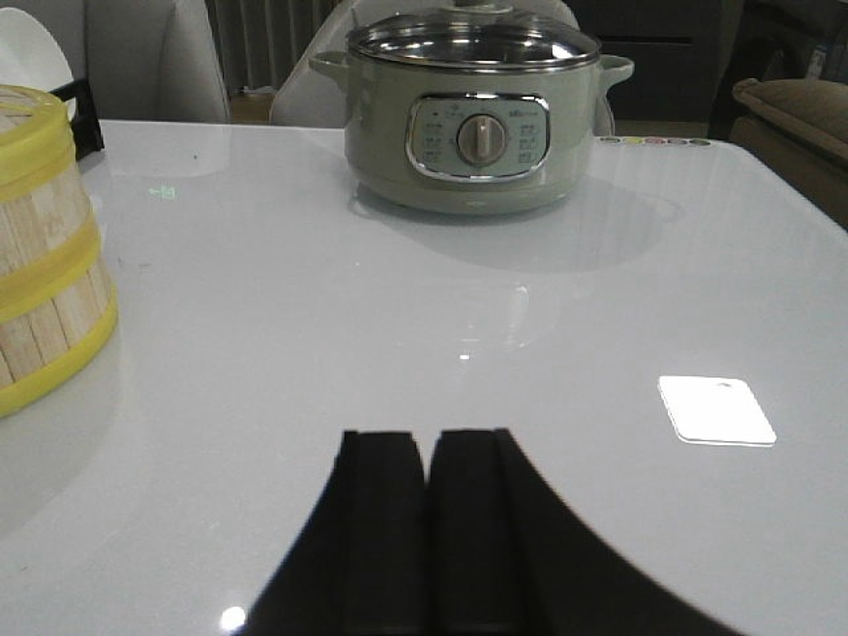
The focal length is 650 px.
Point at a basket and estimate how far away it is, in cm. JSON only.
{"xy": [57, 290], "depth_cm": 37.7}
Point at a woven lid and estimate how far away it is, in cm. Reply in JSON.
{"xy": [36, 139], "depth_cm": 35.5}
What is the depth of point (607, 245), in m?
0.575
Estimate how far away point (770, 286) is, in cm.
51.8
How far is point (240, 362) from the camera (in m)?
0.414
